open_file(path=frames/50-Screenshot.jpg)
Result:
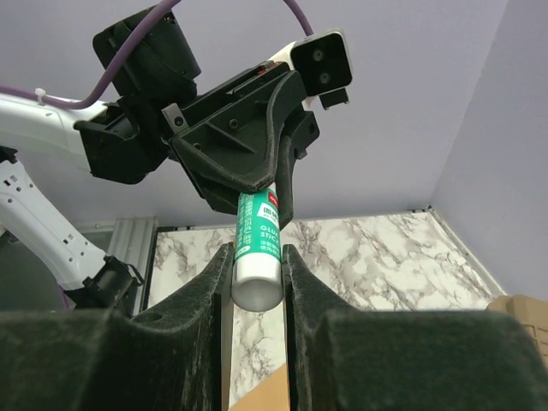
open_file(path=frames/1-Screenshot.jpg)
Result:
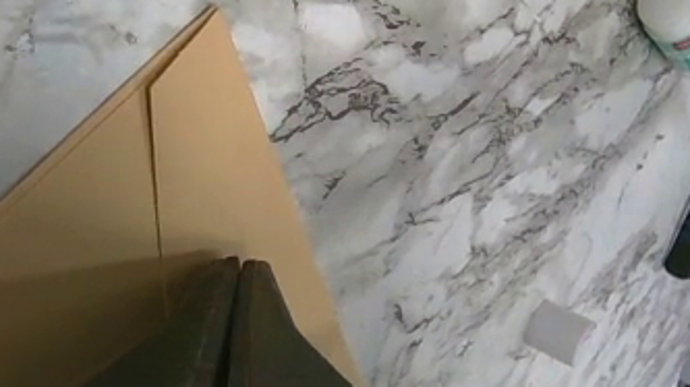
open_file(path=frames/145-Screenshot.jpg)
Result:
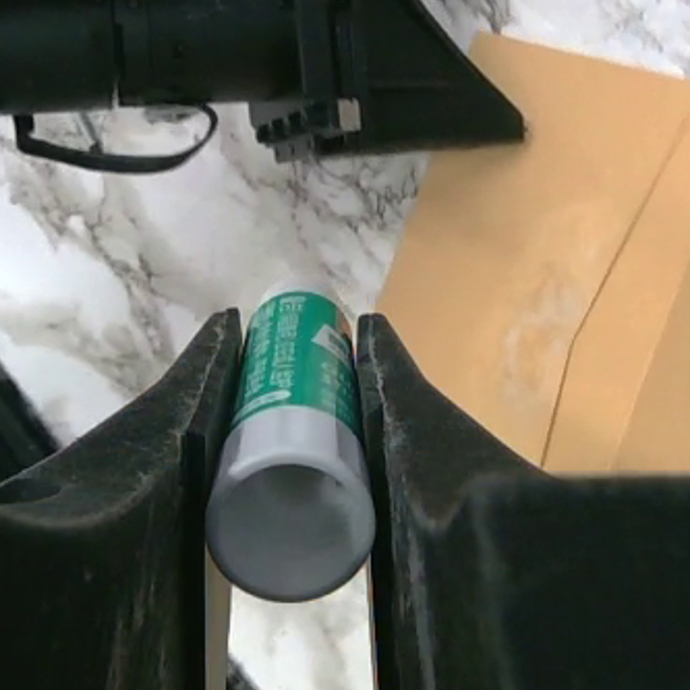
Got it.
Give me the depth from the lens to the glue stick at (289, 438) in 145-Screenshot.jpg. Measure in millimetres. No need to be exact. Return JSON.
{"estimate_mm": 97}
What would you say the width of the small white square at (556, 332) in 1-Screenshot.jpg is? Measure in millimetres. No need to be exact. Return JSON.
{"estimate_mm": 20}
